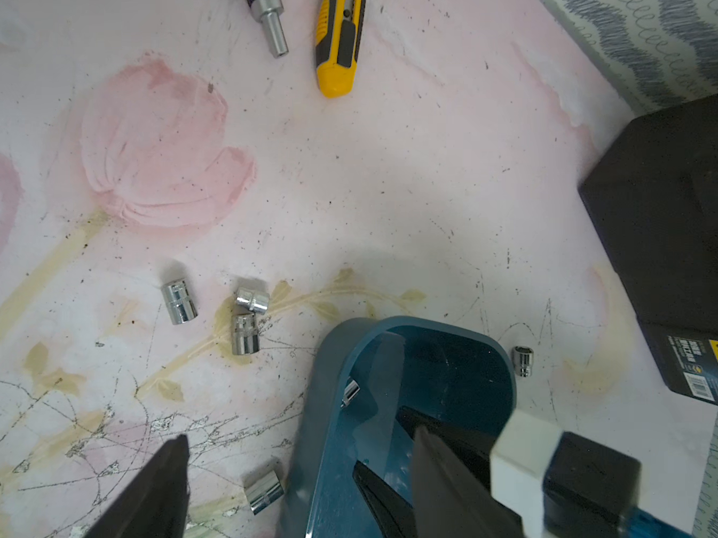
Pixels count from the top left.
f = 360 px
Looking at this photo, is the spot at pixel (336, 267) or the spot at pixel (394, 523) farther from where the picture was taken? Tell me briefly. Looks like the spot at pixel (336, 267).
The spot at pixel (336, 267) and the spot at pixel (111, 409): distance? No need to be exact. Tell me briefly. roughly 7 inches
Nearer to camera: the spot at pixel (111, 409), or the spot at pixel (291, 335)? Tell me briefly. The spot at pixel (111, 409), by the look of it.
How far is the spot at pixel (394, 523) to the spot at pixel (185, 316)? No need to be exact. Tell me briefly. Best guess: 7 inches.
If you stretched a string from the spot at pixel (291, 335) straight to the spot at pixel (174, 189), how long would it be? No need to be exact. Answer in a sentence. I'd say 5 inches.
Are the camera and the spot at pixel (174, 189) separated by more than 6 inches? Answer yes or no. Yes
